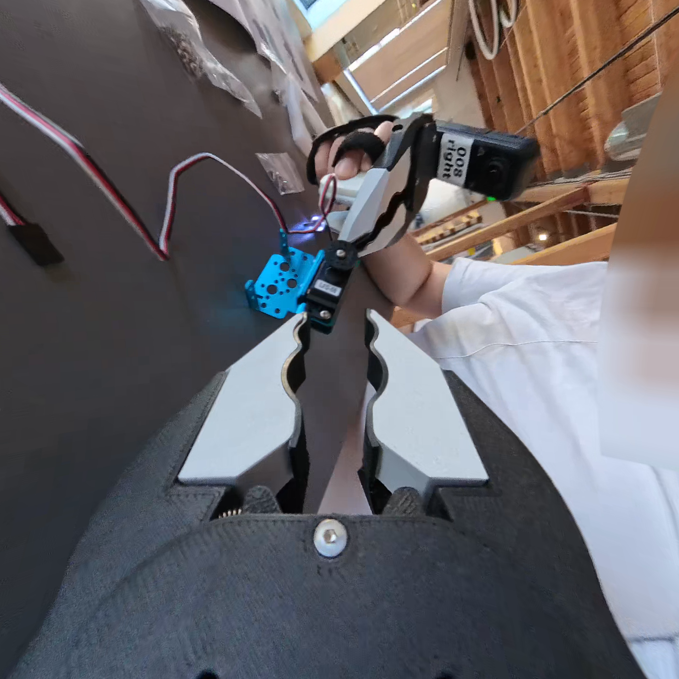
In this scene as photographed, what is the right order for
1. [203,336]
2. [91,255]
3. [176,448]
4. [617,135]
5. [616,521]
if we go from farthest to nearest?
[617,135] → [616,521] → [203,336] → [91,255] → [176,448]

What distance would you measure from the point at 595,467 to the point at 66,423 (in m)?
0.330

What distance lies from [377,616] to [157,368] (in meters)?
0.126

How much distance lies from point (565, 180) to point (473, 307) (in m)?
5.519

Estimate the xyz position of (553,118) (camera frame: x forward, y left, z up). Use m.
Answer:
(4.134, -3.102, 3.205)

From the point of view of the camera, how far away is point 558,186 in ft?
13.892

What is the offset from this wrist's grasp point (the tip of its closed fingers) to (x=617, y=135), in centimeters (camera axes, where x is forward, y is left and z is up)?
(241.3, -250.6, 182.2)

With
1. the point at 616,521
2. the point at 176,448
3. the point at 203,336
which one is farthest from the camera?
the point at 616,521

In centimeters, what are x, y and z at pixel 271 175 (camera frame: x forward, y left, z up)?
(27.6, 6.6, 15.8)

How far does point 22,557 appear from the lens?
0.263ft

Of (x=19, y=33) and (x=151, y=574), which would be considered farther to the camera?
(x=19, y=33)

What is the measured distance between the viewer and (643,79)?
9.675 ft

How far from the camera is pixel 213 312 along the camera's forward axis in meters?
0.166

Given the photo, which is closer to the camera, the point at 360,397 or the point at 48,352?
the point at 48,352

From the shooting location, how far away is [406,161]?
0.219 meters

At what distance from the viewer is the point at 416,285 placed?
0.493 meters

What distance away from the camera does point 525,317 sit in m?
0.342

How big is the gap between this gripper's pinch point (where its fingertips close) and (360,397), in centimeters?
17.0

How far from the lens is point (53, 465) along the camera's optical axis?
0.091m

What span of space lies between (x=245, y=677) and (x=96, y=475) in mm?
96

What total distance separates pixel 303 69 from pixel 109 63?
0.476 meters

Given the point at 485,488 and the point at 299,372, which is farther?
the point at 299,372

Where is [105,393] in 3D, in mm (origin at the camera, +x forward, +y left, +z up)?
(109, 89, -20)

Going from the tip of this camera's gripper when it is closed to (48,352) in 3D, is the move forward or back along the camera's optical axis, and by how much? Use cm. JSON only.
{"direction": "back", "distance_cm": 5.5}

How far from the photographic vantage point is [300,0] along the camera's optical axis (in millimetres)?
4254

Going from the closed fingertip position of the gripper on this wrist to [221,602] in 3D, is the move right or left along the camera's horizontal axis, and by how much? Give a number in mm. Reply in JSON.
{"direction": "left", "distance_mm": 17}

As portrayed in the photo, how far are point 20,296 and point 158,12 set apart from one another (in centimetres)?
23.4
